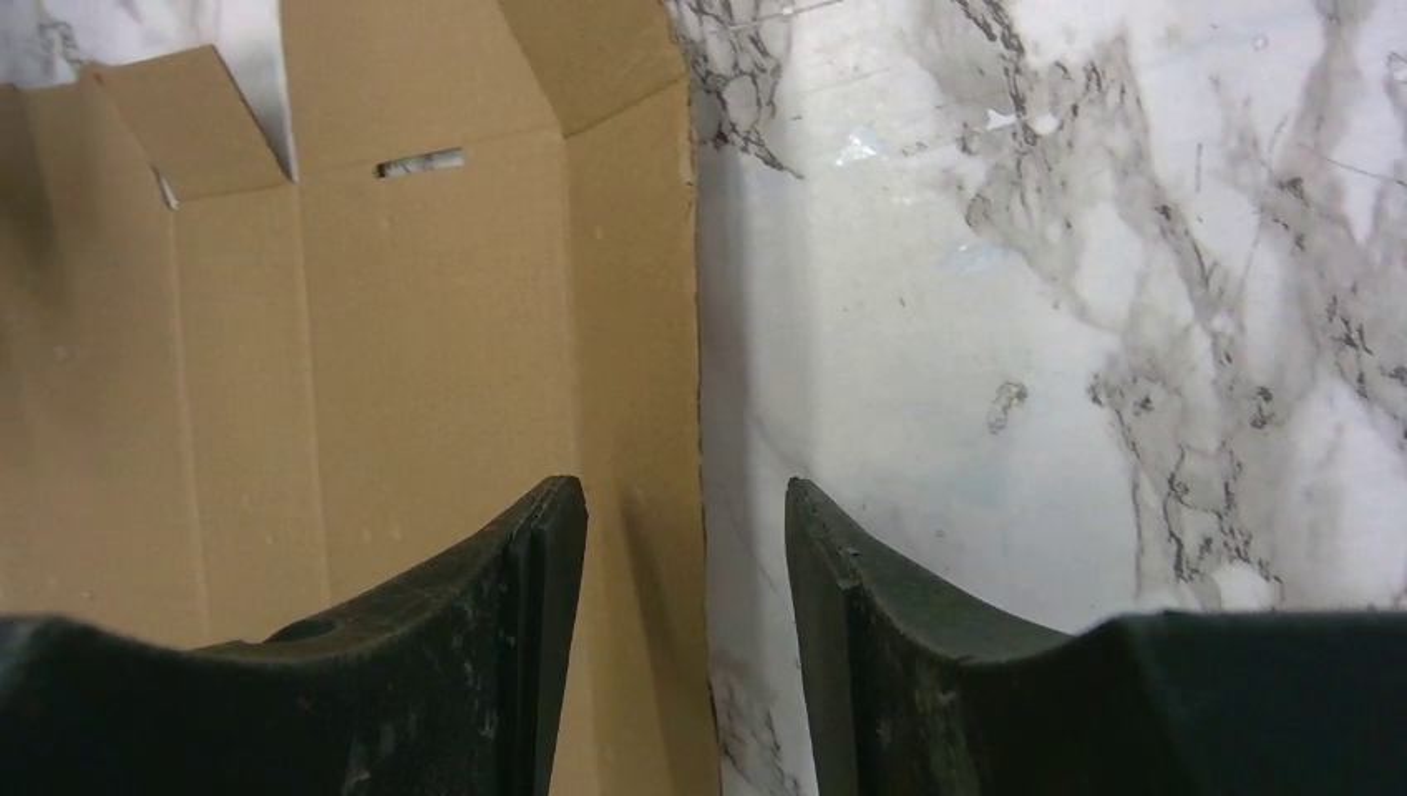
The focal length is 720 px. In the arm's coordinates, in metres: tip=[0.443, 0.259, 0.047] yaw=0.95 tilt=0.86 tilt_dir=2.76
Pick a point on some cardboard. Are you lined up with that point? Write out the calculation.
Cardboard: pixel (314, 357)
Going straight down, the gripper lands at: (695, 486)
Offset right in the picture ≈ -0.123 m
Offset up in the picture ≈ 0.030 m
Picture right, in the arm's axes = (cos(yaw), sin(yaw)) = (cos(0.95), sin(0.95)) = (0.582, 0.813)
Picture up, in the arm's axes = (-sin(yaw), cos(yaw)) = (-0.813, 0.582)
Move = offset right × picture right + offset up × picture up = -0.123 × (0.582, 0.813) + 0.030 × (-0.813, 0.582) = (-0.096, -0.083) m
Target = tip + move = (0.443, 0.259) + (-0.096, -0.083) = (0.347, 0.176) m
Length of the move = √((-0.096)² + (-0.083)²) = 0.127 m
Lined up (within 0.02 m)? 0.127 ≥ 0.02, so no
